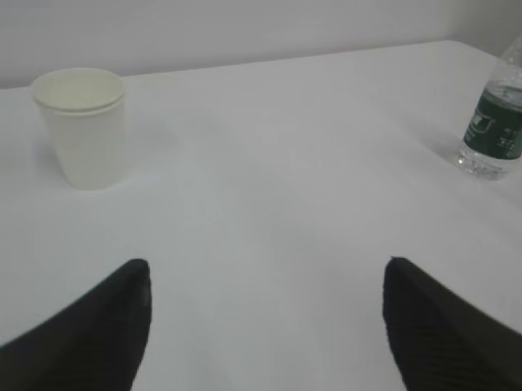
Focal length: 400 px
[request] If we only count the gripper's forward direction, how far is the bottle from the fingertips in cm? Digits only.
[reply] 30.8
[request] left shift needed to align gripper with the bottle? (yes/no)
[reply] No
[request] Measured only along the gripper's pointing direction, how far away from the fingertips is the cup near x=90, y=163 in cm? Digits only.
[reply] 22.4
[request] Is the cup on the left or right of the gripper as seen in the photo?
[reply] left
